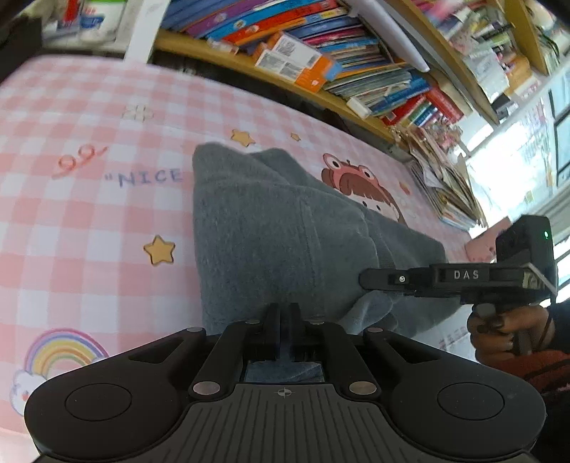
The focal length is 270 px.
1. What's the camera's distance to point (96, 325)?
136 millimetres
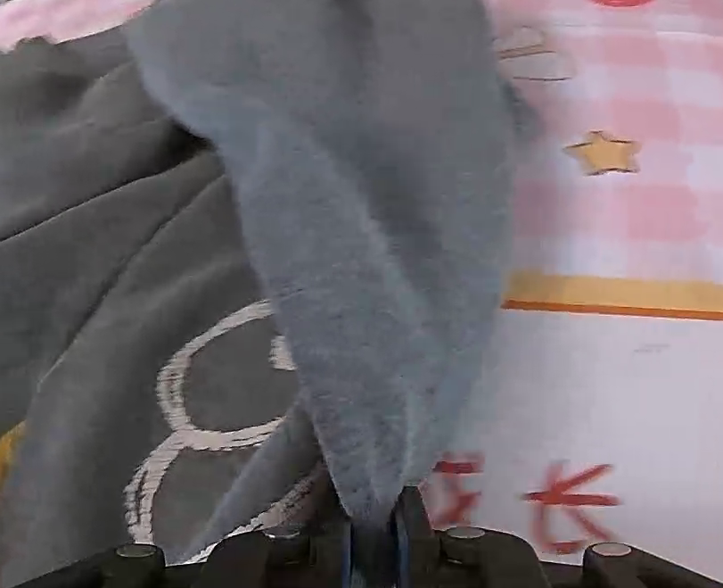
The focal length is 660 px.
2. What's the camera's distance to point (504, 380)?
190 millimetres
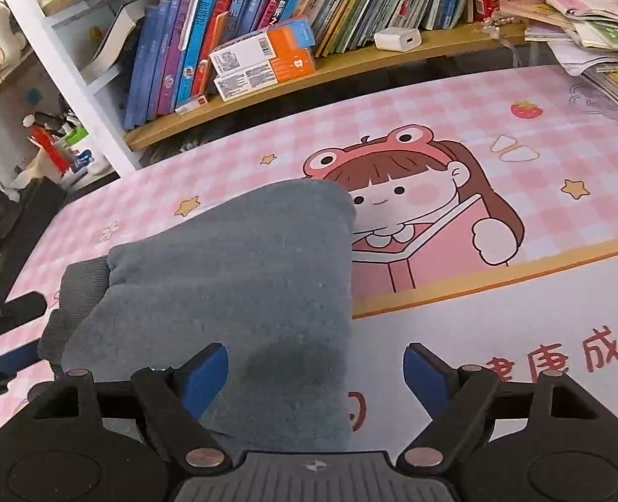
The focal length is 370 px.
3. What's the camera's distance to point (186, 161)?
510 millimetres
